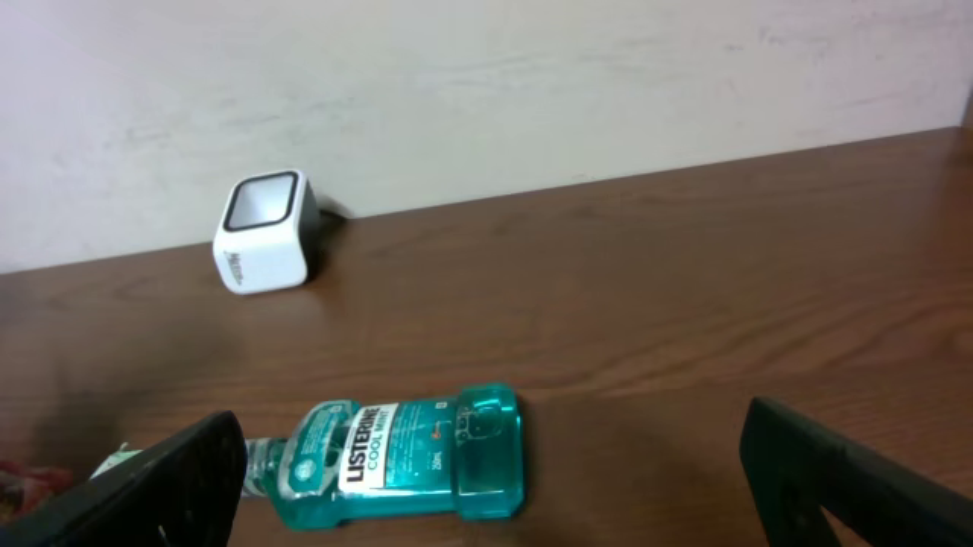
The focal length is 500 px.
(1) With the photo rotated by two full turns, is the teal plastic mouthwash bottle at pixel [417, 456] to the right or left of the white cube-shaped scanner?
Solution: right
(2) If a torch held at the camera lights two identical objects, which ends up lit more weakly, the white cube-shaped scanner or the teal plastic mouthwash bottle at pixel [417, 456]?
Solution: the white cube-shaped scanner
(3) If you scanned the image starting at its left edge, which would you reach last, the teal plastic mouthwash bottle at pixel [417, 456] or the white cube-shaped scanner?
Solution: the teal plastic mouthwash bottle
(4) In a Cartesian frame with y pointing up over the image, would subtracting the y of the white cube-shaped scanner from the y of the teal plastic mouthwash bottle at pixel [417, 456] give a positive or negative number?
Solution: negative
